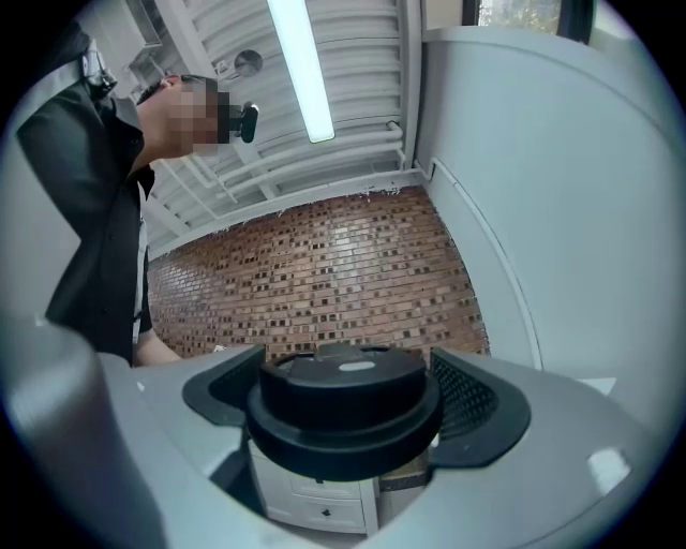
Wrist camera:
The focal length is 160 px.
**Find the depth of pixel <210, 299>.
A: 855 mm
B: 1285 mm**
B

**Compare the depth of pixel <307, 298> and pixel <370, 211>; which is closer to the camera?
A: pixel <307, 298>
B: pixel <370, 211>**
A

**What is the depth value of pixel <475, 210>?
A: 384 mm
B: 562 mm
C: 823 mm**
C

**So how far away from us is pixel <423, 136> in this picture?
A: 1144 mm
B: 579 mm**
A

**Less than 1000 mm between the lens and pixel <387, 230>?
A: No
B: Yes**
A

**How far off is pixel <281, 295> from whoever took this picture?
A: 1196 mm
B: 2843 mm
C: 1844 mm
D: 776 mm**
A

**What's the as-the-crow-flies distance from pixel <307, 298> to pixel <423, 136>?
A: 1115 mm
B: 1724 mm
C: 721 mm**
B

